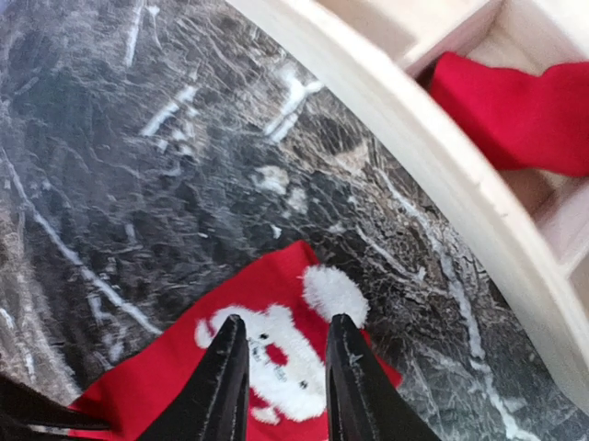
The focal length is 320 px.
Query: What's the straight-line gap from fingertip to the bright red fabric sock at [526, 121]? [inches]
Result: approx. 3.9 inches
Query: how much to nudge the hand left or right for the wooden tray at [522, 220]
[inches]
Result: right by 2.2 inches
